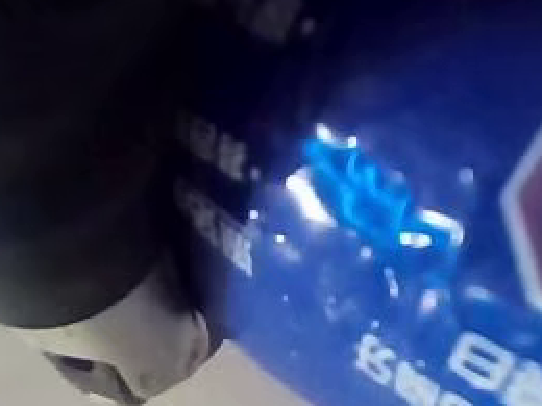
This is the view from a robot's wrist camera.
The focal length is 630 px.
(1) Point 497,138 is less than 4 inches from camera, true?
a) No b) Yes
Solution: b
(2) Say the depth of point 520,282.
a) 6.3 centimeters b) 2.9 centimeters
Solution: a
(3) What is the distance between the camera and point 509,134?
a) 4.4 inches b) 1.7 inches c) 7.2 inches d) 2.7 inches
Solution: d
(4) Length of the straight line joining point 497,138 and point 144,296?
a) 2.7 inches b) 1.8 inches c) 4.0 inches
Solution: b
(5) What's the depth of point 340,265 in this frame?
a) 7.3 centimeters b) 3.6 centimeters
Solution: a
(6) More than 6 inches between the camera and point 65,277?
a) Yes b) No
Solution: b
